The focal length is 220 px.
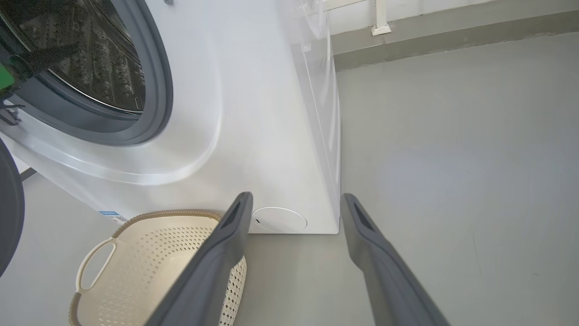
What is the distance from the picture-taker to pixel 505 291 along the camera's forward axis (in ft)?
1.022

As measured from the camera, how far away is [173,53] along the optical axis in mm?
228

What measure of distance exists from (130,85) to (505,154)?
0.896m

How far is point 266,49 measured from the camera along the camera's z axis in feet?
0.631

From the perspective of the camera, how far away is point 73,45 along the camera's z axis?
1.519 ft

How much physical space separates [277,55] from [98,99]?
40.5cm

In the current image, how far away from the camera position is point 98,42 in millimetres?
516

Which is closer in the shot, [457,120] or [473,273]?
[473,273]

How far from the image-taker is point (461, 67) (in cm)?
70.9

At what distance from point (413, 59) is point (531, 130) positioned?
48.0 centimetres

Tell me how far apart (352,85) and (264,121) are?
68.0 centimetres

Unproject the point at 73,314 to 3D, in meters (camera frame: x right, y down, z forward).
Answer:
(-0.359, 0.255, 0.335)

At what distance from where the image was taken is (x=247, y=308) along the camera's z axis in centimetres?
41.0

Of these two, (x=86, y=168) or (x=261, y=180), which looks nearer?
(x=261, y=180)

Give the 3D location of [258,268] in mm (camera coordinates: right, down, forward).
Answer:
(-66, 225, 455)

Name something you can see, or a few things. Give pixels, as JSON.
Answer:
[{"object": "washing machine door", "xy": [9, 203]}]

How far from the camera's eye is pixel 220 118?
0.841ft

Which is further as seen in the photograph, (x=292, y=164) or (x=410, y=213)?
(x=410, y=213)
